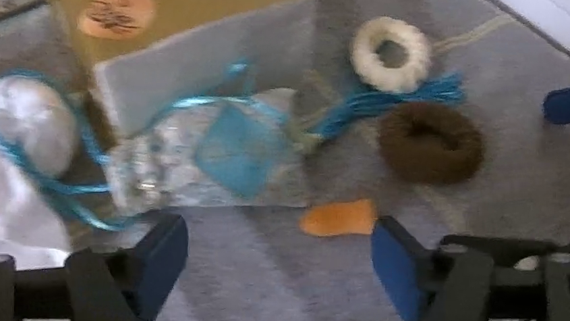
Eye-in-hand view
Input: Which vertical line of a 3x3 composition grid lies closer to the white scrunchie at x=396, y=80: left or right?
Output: Right
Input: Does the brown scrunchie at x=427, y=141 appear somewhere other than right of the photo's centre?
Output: No
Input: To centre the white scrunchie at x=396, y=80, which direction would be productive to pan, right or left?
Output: Right
